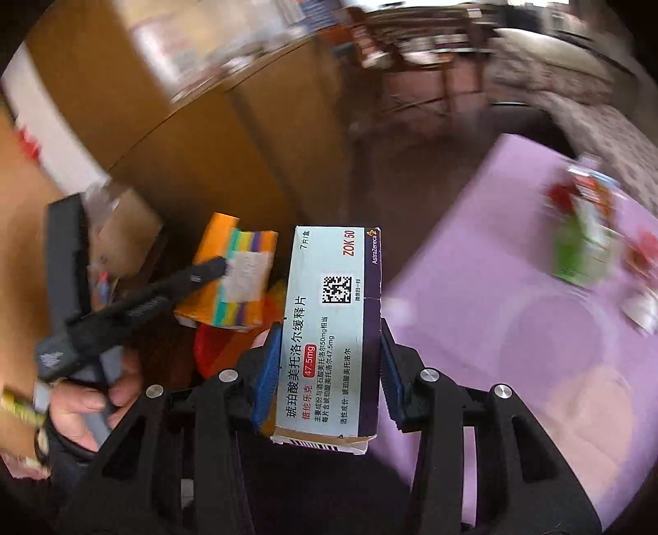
Quick sanity check: the white medicine box at (333, 329) more than 5 centimetres out from the camera? yes
The spot at pixel (455, 312) closer than 10 centimetres to the lens? no
distance from camera to the spot at pixel (340, 127) in centimeters? Roughly is fine. Use a full sentence. Looking through the camera, the spot at pixel (340, 127) is about 106 centimetres away.
Nearer to camera: the spot at pixel (391, 345), or the spot at pixel (520, 125)? Use a full sentence. Between the spot at pixel (520, 125) and the spot at pixel (391, 345), the nearer to the camera turns out to be the spot at pixel (391, 345).
